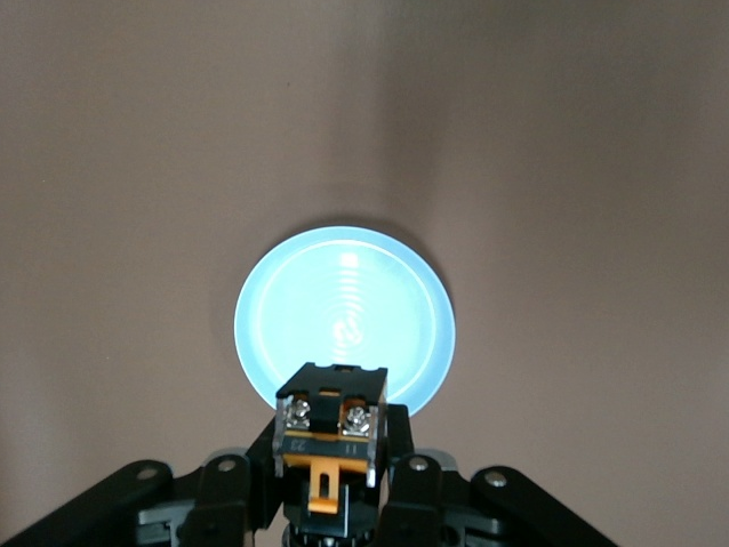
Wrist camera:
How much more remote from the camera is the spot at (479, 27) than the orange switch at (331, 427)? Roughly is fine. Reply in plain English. The spot at (479, 27) sits 0.21 metres further back.
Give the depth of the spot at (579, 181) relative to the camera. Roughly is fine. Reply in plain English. It's about 0.35 metres away.
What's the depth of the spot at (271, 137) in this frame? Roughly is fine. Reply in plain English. Looks like 0.36 metres.
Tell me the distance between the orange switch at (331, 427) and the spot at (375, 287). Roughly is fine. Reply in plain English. 0.26 metres or so.
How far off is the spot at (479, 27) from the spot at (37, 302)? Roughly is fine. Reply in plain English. Estimated: 0.44 metres.
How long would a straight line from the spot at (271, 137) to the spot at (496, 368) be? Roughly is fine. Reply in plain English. Approximately 0.27 metres.
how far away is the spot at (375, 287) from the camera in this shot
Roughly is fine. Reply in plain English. The spot at (375, 287) sits about 0.37 metres away.
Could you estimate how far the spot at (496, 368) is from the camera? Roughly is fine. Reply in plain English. That's 0.39 metres.
